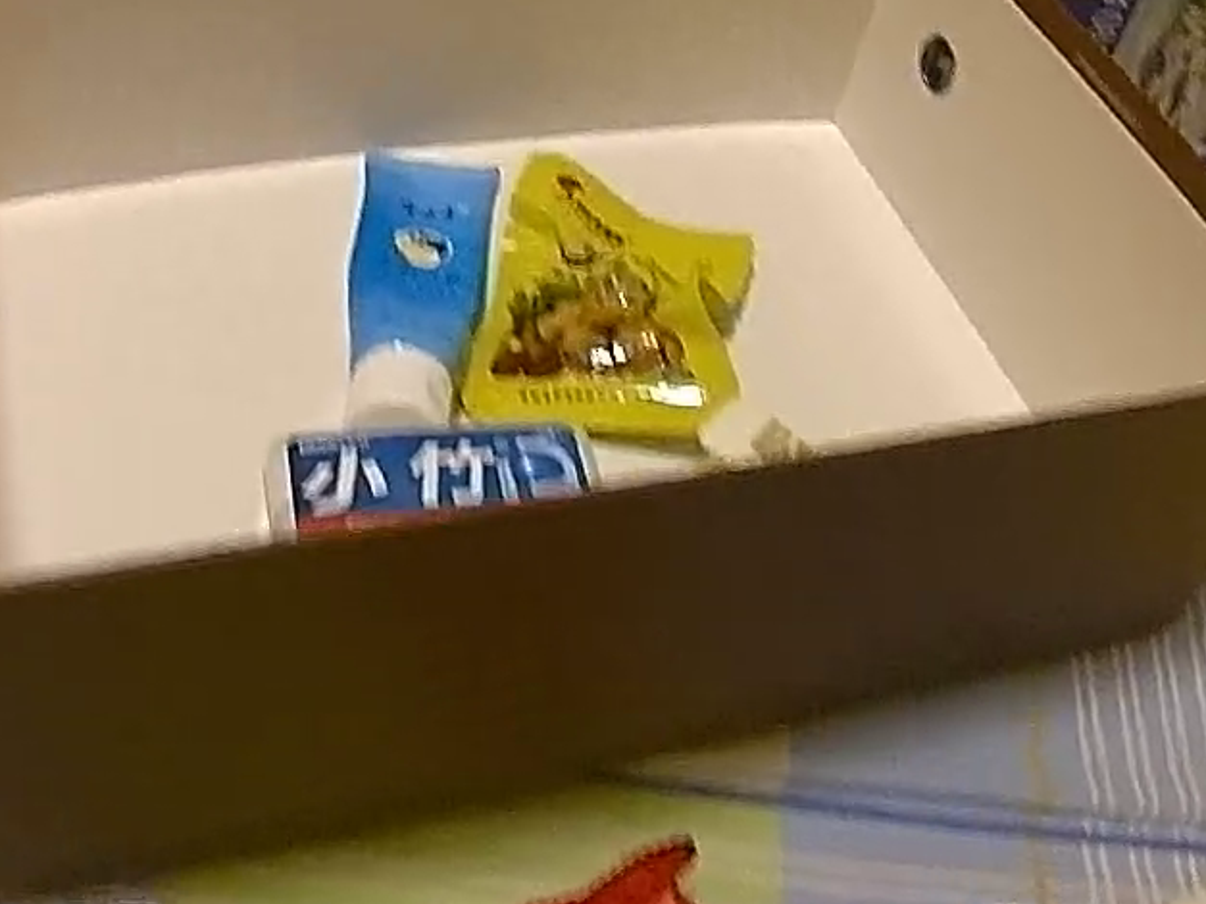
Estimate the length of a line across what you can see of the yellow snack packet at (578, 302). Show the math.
True size ≈ 7.2 cm
Opposite edges: (492, 281), (723, 339)
Apparent size = √((723 - 492)² + (339 - 281)²) = 238 px
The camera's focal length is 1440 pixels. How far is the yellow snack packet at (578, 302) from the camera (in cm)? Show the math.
Distance from the camera = focal length · true size / apparent size = 1440 · 7.2 / 238 = 43.6 cm
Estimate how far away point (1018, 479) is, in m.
0.298
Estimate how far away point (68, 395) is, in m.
0.396
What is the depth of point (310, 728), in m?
0.285
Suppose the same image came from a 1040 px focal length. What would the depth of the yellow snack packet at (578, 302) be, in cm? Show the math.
Distance from the camera = focal length · true size / apparent size = 1040 · 7.2 / 238 = 31.5 cm
